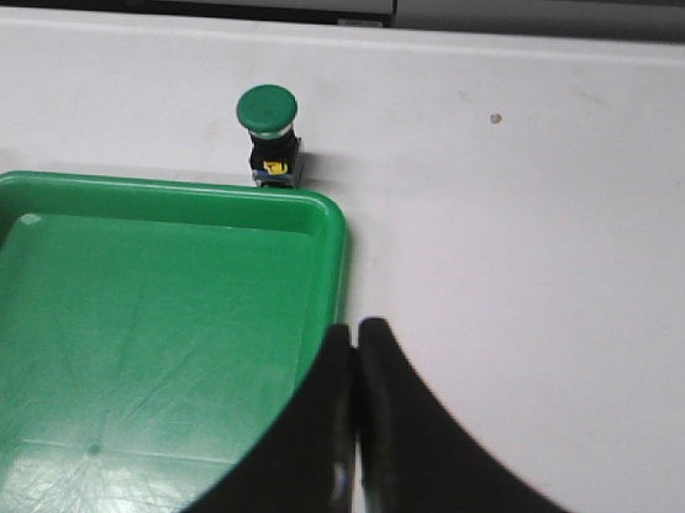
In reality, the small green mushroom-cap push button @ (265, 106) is 37 millimetres wide.
